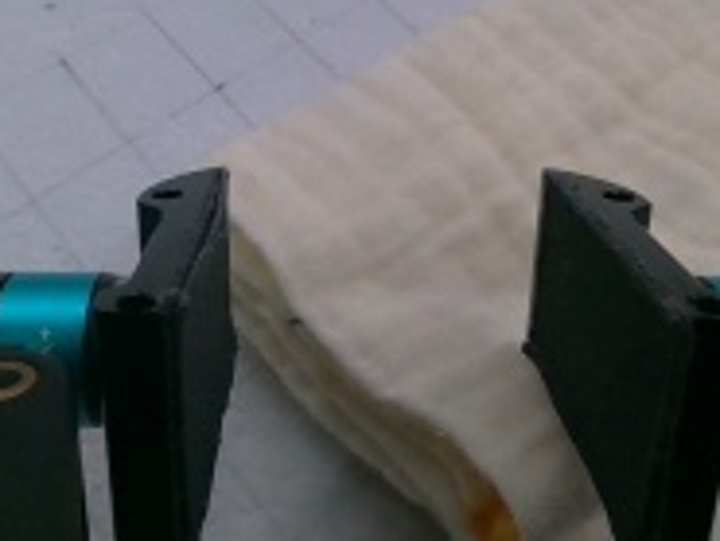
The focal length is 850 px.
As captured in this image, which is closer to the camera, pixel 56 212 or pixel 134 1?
pixel 56 212

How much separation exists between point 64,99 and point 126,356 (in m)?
0.094

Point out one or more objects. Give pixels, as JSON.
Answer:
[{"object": "cloth", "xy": [414, 317]}]

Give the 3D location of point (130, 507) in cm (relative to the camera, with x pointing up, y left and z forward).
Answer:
(-2.1, 2.1, 7.6)

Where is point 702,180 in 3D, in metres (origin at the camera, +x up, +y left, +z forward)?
(0.013, -0.050, 0.126)

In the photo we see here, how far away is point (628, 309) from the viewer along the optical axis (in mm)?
81

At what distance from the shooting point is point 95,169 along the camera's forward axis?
14.5 cm

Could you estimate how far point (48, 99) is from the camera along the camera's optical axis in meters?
0.151

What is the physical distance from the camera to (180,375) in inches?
2.90

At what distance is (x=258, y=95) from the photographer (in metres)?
0.155

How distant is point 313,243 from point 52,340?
40 millimetres

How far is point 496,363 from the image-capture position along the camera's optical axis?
10.1 centimetres

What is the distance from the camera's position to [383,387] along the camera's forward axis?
0.098 metres

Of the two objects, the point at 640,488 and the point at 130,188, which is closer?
the point at 640,488

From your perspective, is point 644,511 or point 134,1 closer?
point 644,511

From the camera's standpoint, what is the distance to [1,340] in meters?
0.077

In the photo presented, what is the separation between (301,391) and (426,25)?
8.2cm

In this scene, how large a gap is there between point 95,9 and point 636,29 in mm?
102
